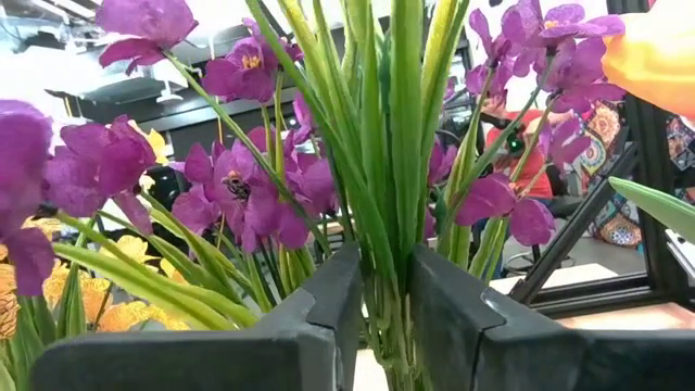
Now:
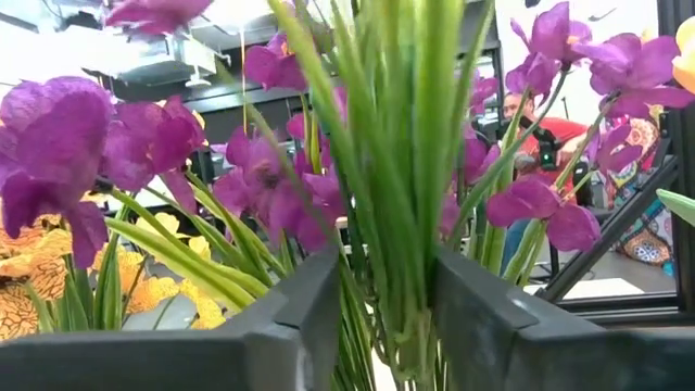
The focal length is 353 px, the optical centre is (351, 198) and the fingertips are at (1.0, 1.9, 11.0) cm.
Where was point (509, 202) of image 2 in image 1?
[471, 201]
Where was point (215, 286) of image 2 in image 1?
[179, 306]
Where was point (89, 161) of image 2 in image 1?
[29, 186]
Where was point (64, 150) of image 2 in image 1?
[1, 176]
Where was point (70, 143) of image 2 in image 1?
[5, 169]
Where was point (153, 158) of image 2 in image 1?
[101, 180]
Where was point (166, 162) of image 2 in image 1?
[116, 184]
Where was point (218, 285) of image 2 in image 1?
[182, 304]
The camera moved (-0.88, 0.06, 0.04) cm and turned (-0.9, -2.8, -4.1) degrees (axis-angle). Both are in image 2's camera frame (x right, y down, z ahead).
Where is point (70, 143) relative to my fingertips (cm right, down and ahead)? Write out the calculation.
Same point in image 1: (5, 169)
Lens distortion: small
With the camera's turn undone = (5, 169) rotated by (0.9, 2.8, 4.1) degrees = (40, 142)
Parallax in x = 40 - 70 = -30 px
Pixels from centre = 40 - 351 = -311 px
Depth = (focal length * move right - pixels from centre * move ahead) / parallax = (353 * (-0.88) - (-311) * 0.04) / (-30) = (-310.64 - (-12.44)) / (-30) = -298.2 / (-30) = 9.9 cm
Right of the camera: about -8.0 cm
Down from the camera: about -1.6 cm
From the fingertips = (right, down, depth) - fingertips = (-8.0, -1.6, 9.9) - (1.0, 1.9, 11.0) = (-9.0, -3.5, -1.1) cm
Would the fingertips close on that exact spot? no
